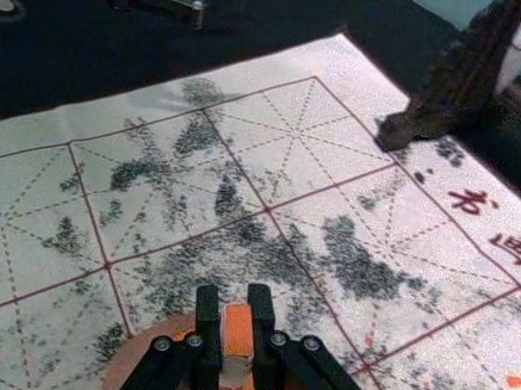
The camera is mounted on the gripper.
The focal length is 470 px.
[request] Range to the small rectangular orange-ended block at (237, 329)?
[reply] ~149 millimeters
